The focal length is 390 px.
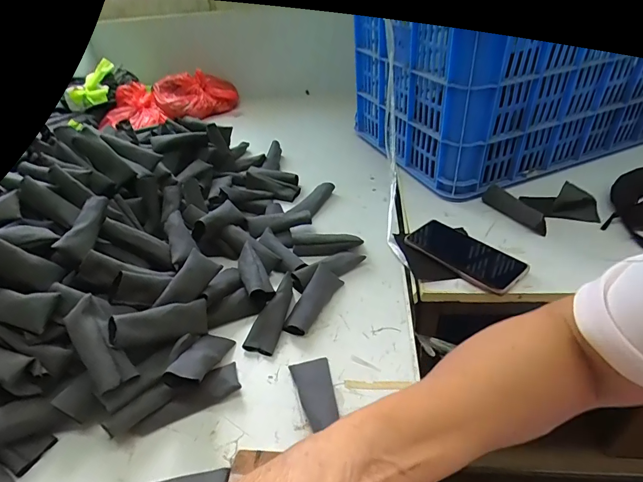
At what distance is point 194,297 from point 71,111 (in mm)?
854

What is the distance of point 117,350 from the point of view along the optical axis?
399 millimetres

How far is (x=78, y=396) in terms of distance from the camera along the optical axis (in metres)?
0.381

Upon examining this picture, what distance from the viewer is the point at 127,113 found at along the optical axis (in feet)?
3.342

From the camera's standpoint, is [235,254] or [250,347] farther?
[235,254]

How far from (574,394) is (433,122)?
51.2 cm

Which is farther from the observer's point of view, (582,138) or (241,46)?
(241,46)

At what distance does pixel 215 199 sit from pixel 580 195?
597 mm

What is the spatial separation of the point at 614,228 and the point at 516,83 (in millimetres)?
263

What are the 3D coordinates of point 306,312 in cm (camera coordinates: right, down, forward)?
(-1.9, 9.0, 49.3)

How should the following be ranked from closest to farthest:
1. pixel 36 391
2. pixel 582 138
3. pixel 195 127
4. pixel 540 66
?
1. pixel 36 391
2. pixel 540 66
3. pixel 582 138
4. pixel 195 127

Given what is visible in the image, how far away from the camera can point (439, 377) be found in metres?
0.252

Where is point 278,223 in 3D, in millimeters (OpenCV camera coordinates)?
(-71, -29, 635)

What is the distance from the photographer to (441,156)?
26.03 inches

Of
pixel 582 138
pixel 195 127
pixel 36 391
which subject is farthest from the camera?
pixel 195 127

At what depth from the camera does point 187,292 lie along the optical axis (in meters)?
0.469

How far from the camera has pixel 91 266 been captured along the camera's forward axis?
0.456m

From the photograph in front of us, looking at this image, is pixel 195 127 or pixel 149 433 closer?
pixel 149 433

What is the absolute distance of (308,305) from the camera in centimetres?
49.9

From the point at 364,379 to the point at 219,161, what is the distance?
558 mm

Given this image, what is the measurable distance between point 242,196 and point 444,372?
50.4cm

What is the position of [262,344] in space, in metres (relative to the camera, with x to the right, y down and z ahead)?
(-0.071, 0.124, 0.467)

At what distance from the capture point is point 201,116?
1.115 m
